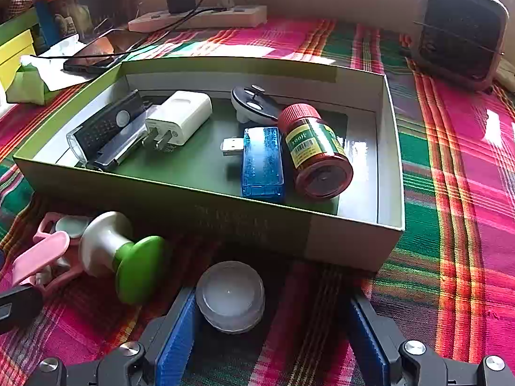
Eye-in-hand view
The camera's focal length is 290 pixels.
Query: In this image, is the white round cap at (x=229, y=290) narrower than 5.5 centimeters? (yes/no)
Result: yes
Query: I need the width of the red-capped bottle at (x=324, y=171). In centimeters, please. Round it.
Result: 3 centimeters
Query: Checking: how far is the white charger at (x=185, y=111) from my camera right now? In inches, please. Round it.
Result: 7 inches
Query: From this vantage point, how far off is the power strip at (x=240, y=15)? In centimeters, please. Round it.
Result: 38 centimeters
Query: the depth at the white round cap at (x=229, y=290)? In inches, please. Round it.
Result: 4 inches
